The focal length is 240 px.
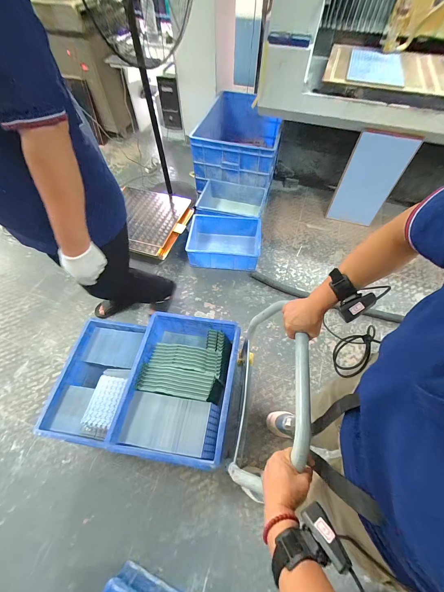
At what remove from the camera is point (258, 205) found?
1.991m

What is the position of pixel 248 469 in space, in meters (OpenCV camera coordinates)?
(0.115, 0.761, 1.048)

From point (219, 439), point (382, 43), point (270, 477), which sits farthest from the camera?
point (382, 43)

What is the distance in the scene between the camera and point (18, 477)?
1.069 meters

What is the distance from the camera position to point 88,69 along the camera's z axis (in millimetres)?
1917

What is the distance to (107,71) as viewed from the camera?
73.91 inches

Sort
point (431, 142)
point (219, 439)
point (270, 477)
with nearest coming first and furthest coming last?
point (270, 477), point (219, 439), point (431, 142)

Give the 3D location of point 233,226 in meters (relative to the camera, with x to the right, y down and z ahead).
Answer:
(0.087, -0.515, 1.783)

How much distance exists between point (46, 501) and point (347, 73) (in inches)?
112.66

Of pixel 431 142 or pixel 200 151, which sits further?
pixel 200 151

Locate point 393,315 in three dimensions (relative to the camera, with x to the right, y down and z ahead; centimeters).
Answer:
(103.8, 11.7, 144.4)

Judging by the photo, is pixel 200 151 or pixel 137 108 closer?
pixel 200 151

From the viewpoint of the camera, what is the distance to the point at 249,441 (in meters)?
1.150

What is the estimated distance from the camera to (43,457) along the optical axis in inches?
43.38

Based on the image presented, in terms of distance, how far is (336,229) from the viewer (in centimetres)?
190.8

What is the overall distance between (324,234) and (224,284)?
0.925 meters

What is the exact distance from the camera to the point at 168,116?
2.349m

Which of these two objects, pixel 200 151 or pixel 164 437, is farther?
pixel 200 151

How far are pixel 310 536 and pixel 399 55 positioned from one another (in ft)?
8.475

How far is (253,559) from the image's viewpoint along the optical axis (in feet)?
3.079

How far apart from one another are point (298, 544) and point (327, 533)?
1.74 inches

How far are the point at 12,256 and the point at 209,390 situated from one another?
175.3cm

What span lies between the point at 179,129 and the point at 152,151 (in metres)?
0.520
